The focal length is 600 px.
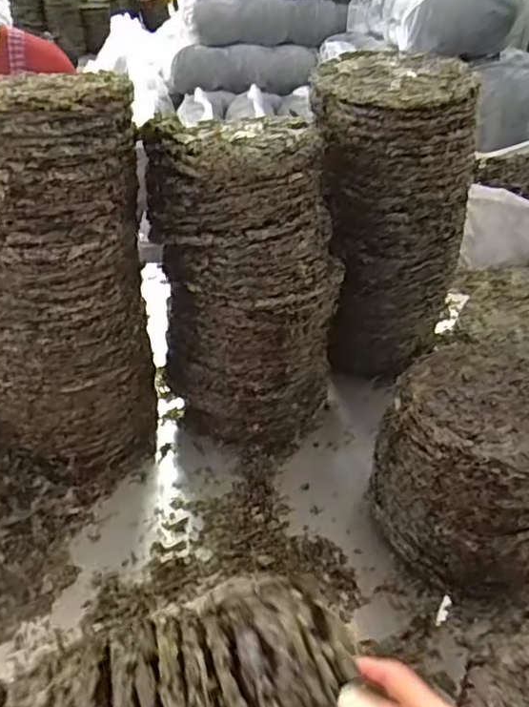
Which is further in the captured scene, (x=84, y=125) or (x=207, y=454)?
(x=207, y=454)

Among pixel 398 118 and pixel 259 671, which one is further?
pixel 398 118

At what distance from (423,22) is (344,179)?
150.4 cm

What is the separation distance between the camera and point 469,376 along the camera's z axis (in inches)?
24.09

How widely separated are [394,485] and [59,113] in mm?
481

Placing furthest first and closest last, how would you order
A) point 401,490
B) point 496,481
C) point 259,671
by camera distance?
1. point 401,490
2. point 496,481
3. point 259,671

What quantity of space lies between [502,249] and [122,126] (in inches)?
41.72

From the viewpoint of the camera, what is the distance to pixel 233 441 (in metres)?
0.800

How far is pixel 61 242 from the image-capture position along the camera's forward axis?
1.879ft

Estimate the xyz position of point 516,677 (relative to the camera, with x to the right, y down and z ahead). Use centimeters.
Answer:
(18.5, 23.7, 45.2)

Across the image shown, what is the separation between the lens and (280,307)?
2.162 ft

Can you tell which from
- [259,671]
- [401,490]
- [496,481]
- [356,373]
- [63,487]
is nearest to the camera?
[259,671]

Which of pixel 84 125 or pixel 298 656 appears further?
pixel 84 125

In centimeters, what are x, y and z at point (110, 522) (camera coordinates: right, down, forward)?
(-17.3, 18.8, 69.3)

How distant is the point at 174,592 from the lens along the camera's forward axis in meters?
0.620

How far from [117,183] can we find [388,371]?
503 millimetres

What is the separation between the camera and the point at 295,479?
0.760 m

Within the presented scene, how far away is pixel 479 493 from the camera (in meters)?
0.537

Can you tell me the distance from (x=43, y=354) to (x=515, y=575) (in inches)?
21.39

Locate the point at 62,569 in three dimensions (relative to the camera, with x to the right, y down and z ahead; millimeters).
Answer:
(-206, 219, 635)

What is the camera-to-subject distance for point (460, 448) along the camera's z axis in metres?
0.519

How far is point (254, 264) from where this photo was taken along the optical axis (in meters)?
0.636
